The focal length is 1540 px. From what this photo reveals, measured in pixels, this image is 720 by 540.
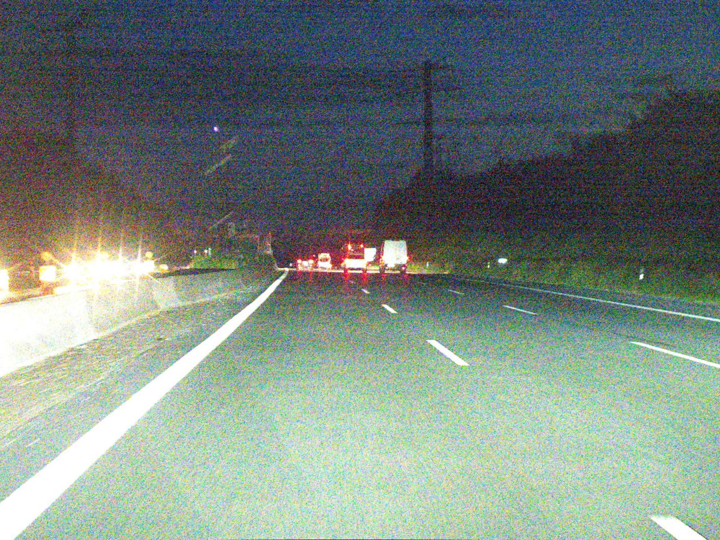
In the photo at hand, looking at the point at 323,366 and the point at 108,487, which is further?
the point at 323,366

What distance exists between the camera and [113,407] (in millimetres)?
14494

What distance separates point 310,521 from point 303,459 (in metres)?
2.45

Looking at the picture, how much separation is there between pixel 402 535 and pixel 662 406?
7648 millimetres

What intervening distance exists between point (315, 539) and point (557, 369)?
12.0 m

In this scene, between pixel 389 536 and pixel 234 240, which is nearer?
pixel 389 536

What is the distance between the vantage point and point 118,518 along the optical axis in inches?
340

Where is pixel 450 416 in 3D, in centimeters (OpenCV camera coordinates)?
(82, 133, 1405)

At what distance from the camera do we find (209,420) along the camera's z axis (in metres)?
13.5

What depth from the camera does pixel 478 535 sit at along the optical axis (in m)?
8.29

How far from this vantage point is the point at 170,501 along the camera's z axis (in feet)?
30.3

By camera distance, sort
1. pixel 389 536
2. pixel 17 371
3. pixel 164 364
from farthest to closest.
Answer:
pixel 164 364
pixel 17 371
pixel 389 536

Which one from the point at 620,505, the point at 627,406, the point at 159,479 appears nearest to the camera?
the point at 620,505

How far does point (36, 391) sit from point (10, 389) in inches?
17.4

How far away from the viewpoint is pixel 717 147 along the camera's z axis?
251 feet

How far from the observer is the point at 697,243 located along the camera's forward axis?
69637 millimetres

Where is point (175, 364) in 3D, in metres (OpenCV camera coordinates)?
(-2.36, 1.20, 19.70)

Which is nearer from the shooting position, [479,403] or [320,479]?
[320,479]

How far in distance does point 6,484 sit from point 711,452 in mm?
5346

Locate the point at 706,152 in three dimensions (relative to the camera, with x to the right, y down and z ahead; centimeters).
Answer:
(1736, -584, 7747)

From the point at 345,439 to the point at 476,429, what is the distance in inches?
51.4

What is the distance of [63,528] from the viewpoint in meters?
8.34

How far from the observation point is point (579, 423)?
13770 mm
